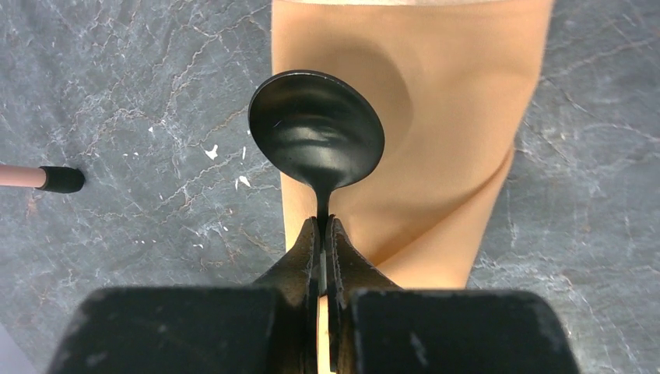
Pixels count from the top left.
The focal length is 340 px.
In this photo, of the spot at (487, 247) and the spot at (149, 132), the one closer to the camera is the spot at (487, 247).
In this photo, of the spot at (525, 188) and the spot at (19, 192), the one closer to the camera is the spot at (525, 188).
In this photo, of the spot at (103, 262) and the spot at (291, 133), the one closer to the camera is the spot at (291, 133).
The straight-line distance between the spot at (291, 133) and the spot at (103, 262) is 26.9 centimeters.
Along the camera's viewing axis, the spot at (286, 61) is 15.4 centimeters out.
